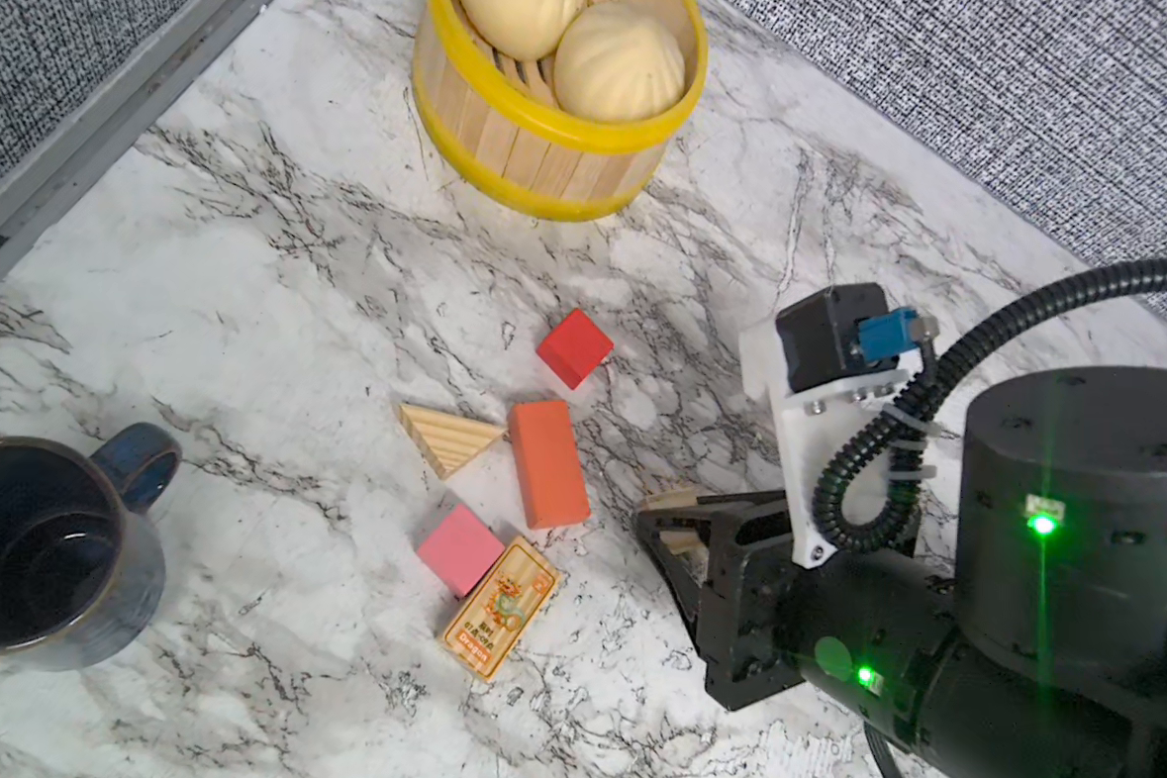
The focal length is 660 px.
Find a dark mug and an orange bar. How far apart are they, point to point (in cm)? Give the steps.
Dark mug: at (23, 557), depth ≈ 25.7 cm
Orange bar: at (537, 421), depth ≈ 34.1 cm
Difference across the image ≈ 21.1 cm
Depth difference = 34.1 - 25.7 = 8.4 cm
Total distance = √(difference across the image² + depth difference²) = √(21.1² + 8.4²) = 22.7 cm
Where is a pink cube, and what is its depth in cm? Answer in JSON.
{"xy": [458, 553], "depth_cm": 31.1}
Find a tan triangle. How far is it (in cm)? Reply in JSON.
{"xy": [452, 437], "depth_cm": 32.7}
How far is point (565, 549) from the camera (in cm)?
34.2
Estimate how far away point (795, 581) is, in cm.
25.5
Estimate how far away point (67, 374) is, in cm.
29.7
